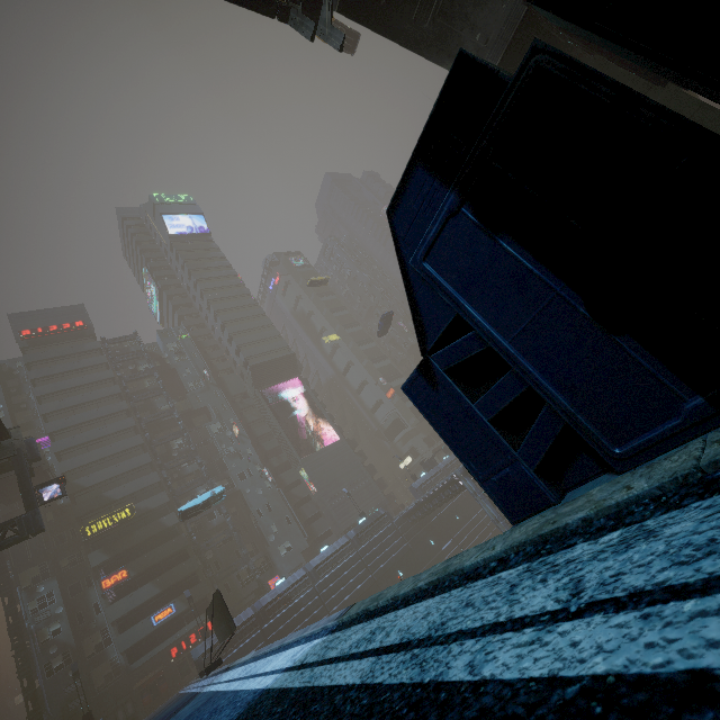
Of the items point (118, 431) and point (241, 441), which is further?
point (241, 441)

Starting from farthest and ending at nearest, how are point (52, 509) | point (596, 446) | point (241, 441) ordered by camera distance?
point (241, 441), point (52, 509), point (596, 446)

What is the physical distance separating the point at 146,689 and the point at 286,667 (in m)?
49.7

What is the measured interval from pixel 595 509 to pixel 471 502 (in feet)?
181

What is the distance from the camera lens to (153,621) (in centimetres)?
3772

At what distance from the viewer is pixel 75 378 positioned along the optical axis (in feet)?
167

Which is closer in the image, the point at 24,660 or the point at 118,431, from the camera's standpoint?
the point at 24,660

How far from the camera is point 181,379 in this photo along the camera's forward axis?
6056cm

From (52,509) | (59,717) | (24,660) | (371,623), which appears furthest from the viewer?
(52,509)

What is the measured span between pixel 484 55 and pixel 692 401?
1751 cm

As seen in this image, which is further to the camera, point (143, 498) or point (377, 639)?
point (143, 498)

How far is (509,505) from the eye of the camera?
7.54 ft

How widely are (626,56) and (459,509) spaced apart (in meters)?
53.0

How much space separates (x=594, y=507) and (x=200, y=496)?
38.8m

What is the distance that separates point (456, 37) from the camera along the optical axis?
13.4 meters

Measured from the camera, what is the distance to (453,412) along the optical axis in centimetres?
242

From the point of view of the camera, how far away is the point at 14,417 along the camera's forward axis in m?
47.6

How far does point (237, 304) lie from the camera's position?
229 ft

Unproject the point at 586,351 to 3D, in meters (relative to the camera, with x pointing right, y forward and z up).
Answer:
(1.09, 1.72, 0.04)

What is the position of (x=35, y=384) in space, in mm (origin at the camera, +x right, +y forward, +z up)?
(-44740, 49625, -3334)

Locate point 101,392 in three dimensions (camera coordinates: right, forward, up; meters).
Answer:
(-36.60, 51.03, -4.54)

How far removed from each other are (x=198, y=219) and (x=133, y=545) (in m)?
65.0

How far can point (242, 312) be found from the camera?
69.0 metres
